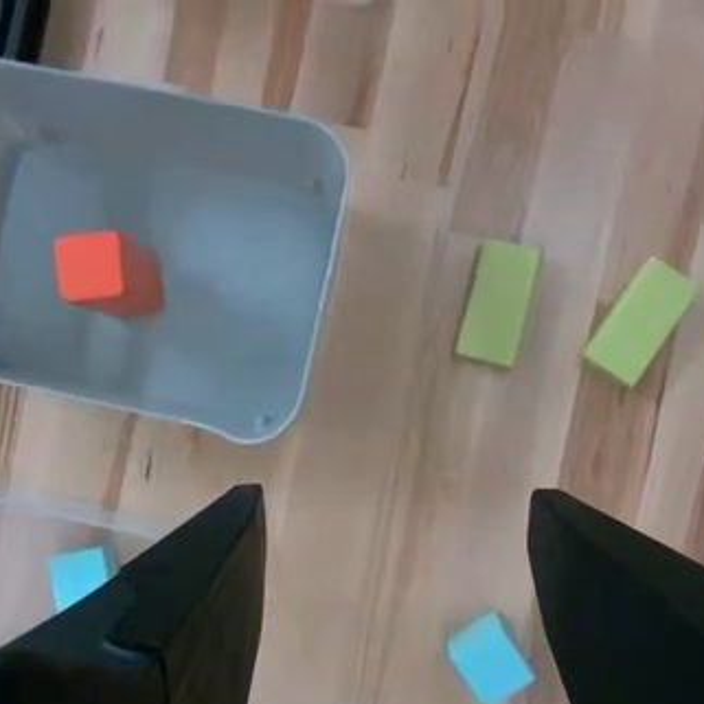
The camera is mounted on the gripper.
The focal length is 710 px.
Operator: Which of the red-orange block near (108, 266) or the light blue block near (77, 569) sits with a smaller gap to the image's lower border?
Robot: the light blue block
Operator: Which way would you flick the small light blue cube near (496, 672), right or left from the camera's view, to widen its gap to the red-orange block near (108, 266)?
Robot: right
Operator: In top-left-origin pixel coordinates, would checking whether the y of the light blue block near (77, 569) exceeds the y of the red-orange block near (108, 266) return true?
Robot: yes
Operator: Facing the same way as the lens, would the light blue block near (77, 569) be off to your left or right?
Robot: left
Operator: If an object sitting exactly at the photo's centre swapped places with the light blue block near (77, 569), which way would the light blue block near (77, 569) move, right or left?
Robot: right
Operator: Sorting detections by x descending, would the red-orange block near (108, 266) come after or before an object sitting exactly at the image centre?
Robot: after
